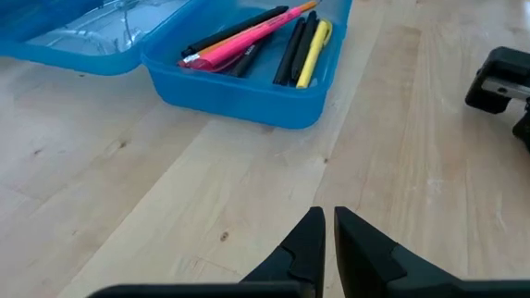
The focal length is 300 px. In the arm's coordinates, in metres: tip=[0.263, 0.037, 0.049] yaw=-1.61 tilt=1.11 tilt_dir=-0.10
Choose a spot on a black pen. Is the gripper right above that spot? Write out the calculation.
Black pen: at (284, 69)
Spot straight below the gripper: (305, 279)
Offset right in the picture ≈ -0.019 m
Offset up in the picture ≈ 0.169 m
Picture right, in the arm's axes = (cos(yaw), sin(yaw)) = (cos(-1.61), sin(-1.61)) = (-0.039, -0.999)
Picture up, in the arm's axes = (-sin(yaw), cos(yaw)) = (0.999, -0.039)
Move = offset right × picture right + offset up × picture up = -0.019 × (-0.039, -0.999) + 0.169 × (0.999, -0.039) = (0.170, 0.012) m
Target = tip + move = (0.263, 0.037) + (0.170, 0.012) = (0.433, 0.049) m
Distance to move = √(0.170² + 0.012²) = 0.170 m
Lined up (within 0.02 m)? 0.170 ≥ 0.02, so no
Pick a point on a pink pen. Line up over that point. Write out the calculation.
Pink pen: at (208, 62)
Spot straight below the gripper: (305, 279)
Offset right in the picture ≈ -0.081 m
Offset up in the picture ≈ 0.165 m
Picture right, in the arm's axes = (cos(yaw), sin(yaw)) = (cos(-1.61), sin(-1.61)) = (-0.039, -0.999)
Picture up, in the arm's axes = (-sin(yaw), cos(yaw)) = (0.999, -0.039)
Move = offset right × picture right + offset up × picture up = -0.081 × (-0.039, -0.999) + 0.165 × (0.999, -0.039) = (0.168, 0.074) m
Target = tip + move = (0.263, 0.037) + (0.168, 0.074) = (0.431, 0.111) m
Distance to move = √(0.168² + 0.074²) = 0.184 m
Lined up to begin with (within 0.02 m)? 0.184 ≥ 0.02, so no
